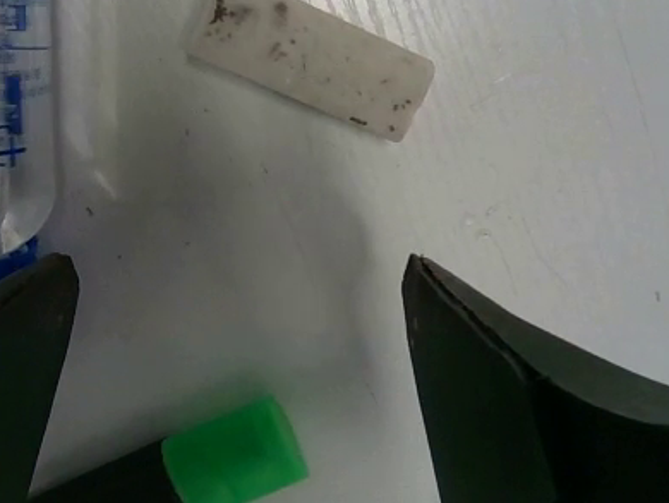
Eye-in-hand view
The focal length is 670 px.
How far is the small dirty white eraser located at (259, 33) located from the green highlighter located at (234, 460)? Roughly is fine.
Close to 11 centimetres.

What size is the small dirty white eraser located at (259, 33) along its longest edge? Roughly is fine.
Maybe 5 centimetres.

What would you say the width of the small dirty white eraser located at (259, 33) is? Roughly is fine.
The small dirty white eraser located at (259, 33): about 2 centimetres.

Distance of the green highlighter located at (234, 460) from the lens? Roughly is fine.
It's about 18 centimetres away.

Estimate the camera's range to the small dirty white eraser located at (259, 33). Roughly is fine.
The depth is 15 centimetres.

